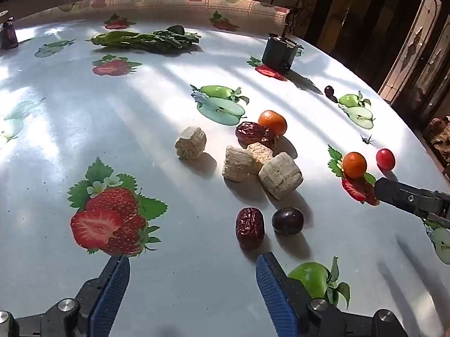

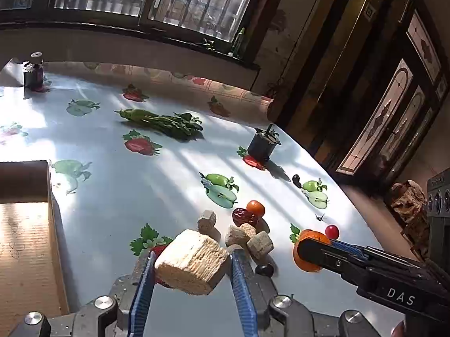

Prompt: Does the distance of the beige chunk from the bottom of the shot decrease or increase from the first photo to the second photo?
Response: decrease

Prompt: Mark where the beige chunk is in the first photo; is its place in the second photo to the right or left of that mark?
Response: left

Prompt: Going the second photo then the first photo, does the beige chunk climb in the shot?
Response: yes

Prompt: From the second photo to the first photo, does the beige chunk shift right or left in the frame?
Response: right

